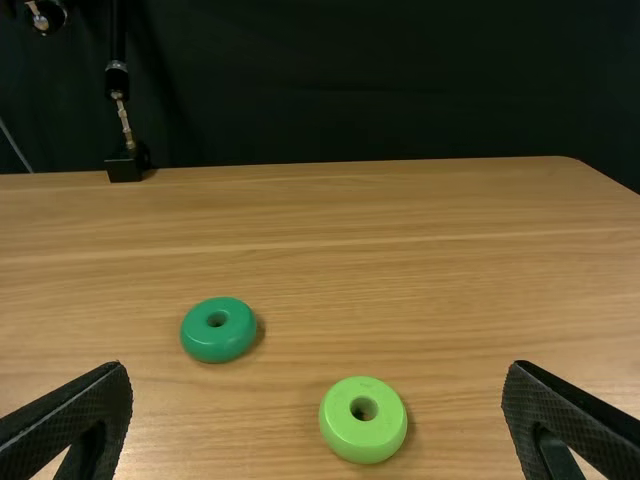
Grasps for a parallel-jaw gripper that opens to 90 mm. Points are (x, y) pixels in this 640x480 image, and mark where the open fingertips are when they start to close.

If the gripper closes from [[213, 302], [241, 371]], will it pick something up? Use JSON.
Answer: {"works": true}

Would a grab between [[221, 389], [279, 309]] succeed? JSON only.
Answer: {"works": false, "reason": "slips"}

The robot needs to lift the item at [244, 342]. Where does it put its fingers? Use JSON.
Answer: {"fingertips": [[168, 348], [268, 323]]}

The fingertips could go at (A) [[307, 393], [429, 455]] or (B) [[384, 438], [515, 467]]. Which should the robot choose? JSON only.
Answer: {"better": "A", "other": "finger_hits_object"}

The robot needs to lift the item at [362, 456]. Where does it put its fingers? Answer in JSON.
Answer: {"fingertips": [[303, 416], [422, 436]]}

